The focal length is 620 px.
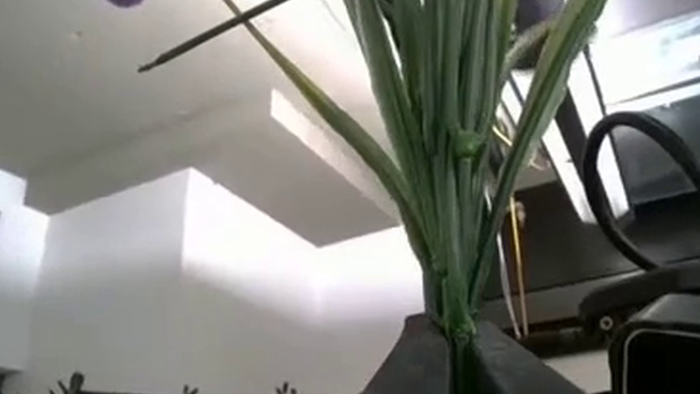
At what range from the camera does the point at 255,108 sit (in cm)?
301.7

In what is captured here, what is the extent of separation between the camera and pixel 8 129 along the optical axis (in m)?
3.218

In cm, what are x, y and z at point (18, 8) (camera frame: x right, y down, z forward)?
(-128.3, -72.8, 254.5)

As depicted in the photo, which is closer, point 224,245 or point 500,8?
point 500,8

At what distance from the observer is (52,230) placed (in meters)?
3.645

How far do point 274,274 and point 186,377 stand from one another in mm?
845

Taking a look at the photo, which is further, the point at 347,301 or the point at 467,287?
the point at 347,301

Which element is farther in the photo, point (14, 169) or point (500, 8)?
point (14, 169)

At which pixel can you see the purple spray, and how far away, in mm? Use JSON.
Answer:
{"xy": [448, 305], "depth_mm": 103}

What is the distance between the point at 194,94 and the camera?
3.017m

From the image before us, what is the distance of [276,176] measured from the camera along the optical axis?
3.380m

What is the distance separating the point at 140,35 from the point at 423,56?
9.129ft

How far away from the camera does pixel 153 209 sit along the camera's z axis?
334.7 cm

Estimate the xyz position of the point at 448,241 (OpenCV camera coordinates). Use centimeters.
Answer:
(1.7, 0.8, 10.6)

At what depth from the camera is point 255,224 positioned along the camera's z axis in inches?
140.36

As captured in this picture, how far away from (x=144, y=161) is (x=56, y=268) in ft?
2.674

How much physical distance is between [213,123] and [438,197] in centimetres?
310.7

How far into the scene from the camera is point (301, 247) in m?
3.771
